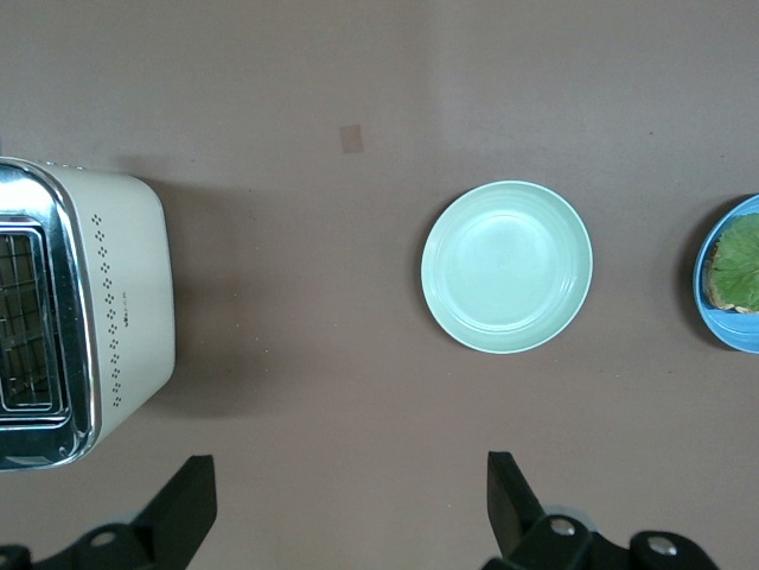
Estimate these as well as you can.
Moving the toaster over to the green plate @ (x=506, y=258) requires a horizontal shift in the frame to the right.
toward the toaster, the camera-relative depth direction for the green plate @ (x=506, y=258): closer
